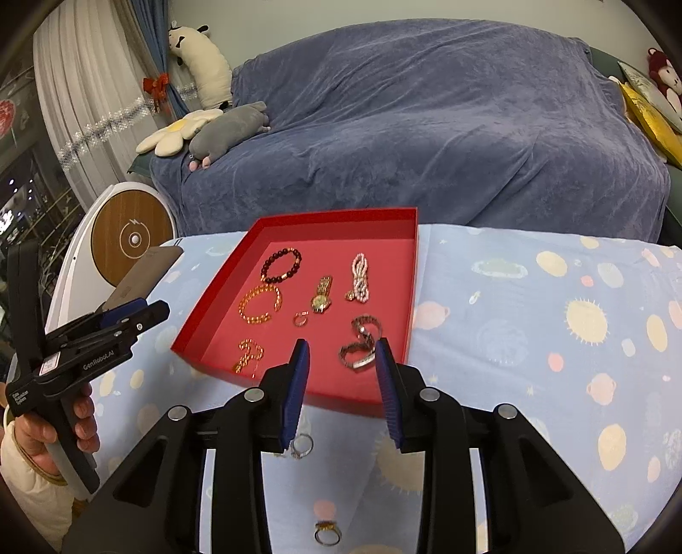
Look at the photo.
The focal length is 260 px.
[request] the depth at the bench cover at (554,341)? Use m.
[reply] Roughly 0.190 metres from the viewpoint.
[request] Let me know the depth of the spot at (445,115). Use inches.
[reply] Maybe 28.6 inches.
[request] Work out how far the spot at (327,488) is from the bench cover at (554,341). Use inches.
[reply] My estimate is 9.7 inches.
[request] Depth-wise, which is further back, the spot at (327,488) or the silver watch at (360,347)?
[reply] The farther one is the silver watch at (360,347).
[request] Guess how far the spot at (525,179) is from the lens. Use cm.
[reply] 57.4 centimetres or so.
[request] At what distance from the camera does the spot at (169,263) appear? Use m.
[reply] Its depth is about 0.461 metres.
